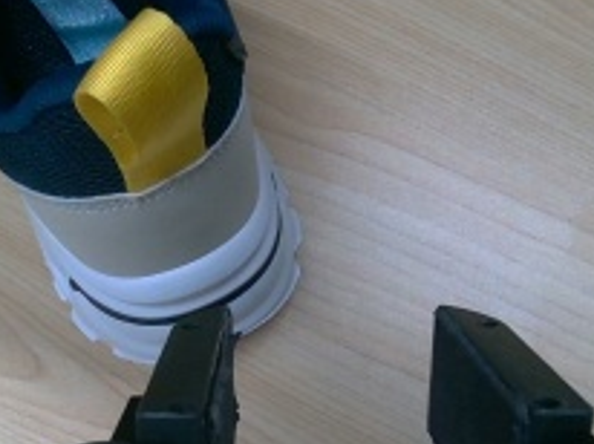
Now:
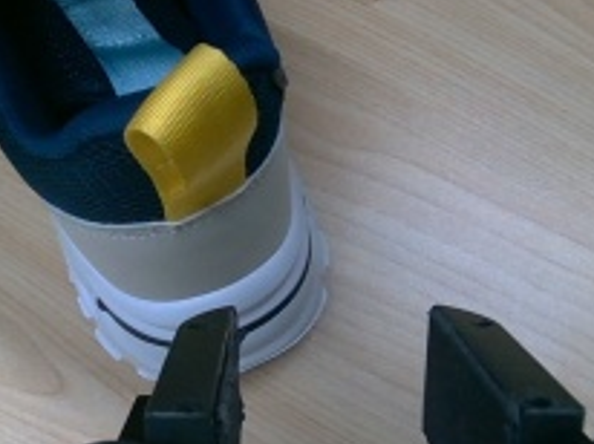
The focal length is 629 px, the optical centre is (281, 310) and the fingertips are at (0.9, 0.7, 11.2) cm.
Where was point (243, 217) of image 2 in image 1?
[206, 189]
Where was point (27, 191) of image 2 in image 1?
out of view
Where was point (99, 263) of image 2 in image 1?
[67, 241]
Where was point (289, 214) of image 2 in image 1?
[257, 188]
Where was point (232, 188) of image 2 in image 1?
[192, 159]
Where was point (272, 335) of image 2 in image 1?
[245, 310]
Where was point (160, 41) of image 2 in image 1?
[122, 21]
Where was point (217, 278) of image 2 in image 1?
[185, 251]
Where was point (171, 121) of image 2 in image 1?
[119, 84]
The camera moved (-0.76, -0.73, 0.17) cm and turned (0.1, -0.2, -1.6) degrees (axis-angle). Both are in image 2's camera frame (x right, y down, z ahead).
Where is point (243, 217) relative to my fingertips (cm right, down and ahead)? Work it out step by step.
Same point in image 1: (206, 189)
Lens distortion: small
With the camera's turn undone = (206, 189) rotated by (-0.1, 0.2, 1.6) degrees = (212, 188)
Shift in x = 212 − 243 = -31 px
Pixels from centre = 212 − 281 = -69 px
Depth = (focal length × move right − pixels from centre × move ahead) / shift = (629 × (-0.76) − (-69) × 0.17) / (-31) = (-478.04 − (-11.73)) / (-31) = -466.31 / (-31) = 15.0 cm
Right of the camera = (x − centre x) × depth / focal length = (243 − 281) × 15.0 / 629 = -0.9 cm
Down from the camera = (y − centre y) × depth / focal length = (217 − 310) × 15.0 / 629 = -2.2 cm
Offset = (right, down, depth) − fingertips = (-0.9, -2.2, 15.0) − (0.9, 0.7, 11.2) = (-1.8, -2.9, 3.8) cm
Is that point where the fingertips would close? no
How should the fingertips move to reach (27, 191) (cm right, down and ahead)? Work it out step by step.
Same point in image 1: out of view, so can't triangulate
Depth ≈ 22.2 cm
Right of the camera = (x − centre x) × depth / focal length = (27 − 281) × 22.2 / 629 = -9.0 cm
Down from the camera = (y − centre y) × depth / focal length = (191 − 310) × 22.2 / 629 = -4.2 cm
Offset = (right, down, depth) − fingertips = (-9.0, -4.2, 22.2) − (0.9, 0.7, 11.2) = (-9.9, -4.9, 11.0) cm
Is that point where the fingertips would close? no
